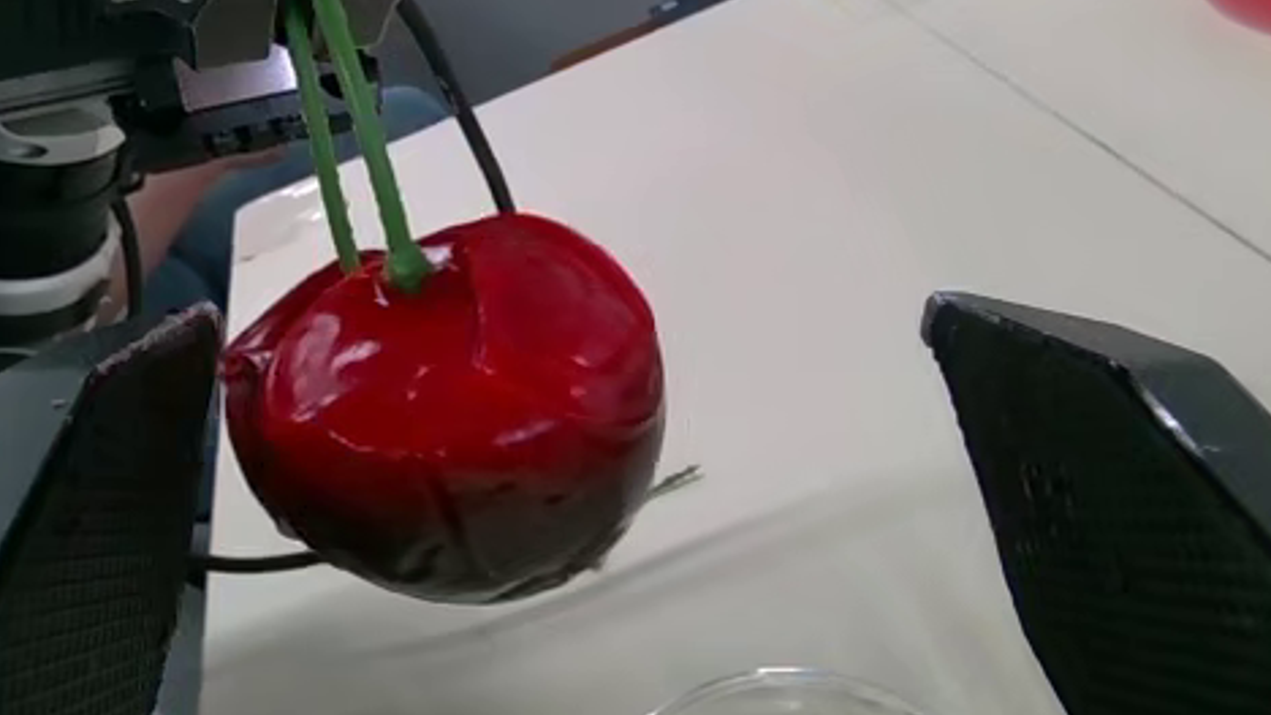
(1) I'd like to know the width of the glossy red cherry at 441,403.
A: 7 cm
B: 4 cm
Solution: B
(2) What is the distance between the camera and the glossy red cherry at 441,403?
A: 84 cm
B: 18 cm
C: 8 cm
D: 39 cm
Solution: C
